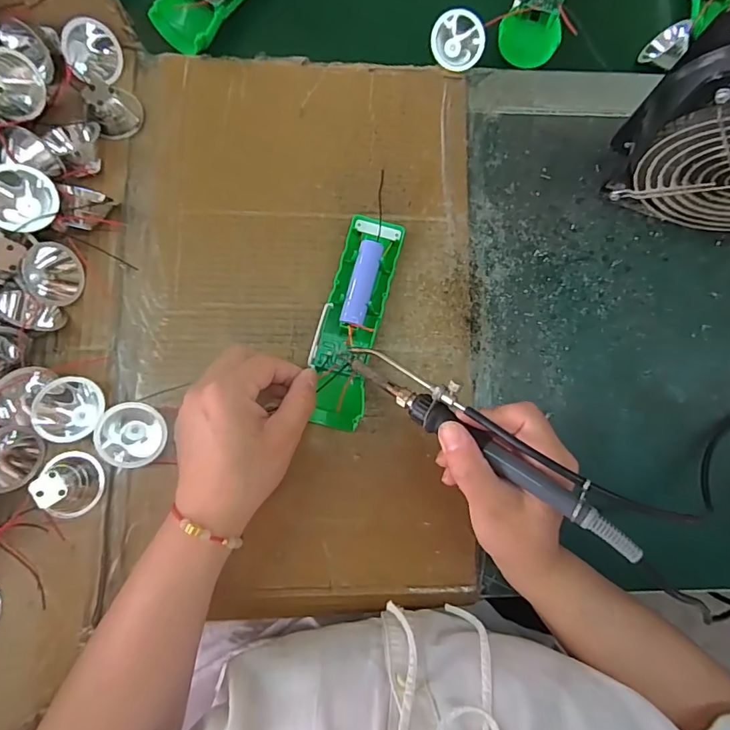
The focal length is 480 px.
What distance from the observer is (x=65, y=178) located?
35.5cm

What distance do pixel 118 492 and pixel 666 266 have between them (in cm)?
45.0

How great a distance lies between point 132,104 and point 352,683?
0.427 metres

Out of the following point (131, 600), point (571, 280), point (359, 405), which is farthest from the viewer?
point (571, 280)

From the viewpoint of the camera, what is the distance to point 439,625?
1.020ft

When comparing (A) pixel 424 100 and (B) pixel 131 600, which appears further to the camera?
(A) pixel 424 100

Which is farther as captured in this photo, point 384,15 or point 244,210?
point 384,15

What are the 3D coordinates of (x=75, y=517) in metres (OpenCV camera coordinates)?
(-0.191, 0.100, 0.332)

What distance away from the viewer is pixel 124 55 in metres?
0.381

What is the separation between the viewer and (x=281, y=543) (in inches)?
13.69

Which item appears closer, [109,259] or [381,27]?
[109,259]

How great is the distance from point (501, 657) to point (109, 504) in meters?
0.272

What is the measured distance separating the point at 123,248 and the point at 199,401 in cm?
16.5

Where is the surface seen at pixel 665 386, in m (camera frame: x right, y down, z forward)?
(0.241, 0.017, 0.375)

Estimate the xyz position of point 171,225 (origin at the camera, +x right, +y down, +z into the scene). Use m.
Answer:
(-0.149, -0.108, 0.379)

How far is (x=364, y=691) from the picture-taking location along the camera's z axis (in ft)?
0.838

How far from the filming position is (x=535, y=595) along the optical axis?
0.293 m

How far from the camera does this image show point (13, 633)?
0.316m

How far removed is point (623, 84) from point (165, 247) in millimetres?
394

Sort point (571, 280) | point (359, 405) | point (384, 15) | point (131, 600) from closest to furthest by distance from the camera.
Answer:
point (131, 600) → point (359, 405) → point (571, 280) → point (384, 15)

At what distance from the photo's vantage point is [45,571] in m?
0.323

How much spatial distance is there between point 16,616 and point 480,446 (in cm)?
30.9

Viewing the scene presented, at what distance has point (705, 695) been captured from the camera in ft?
0.905
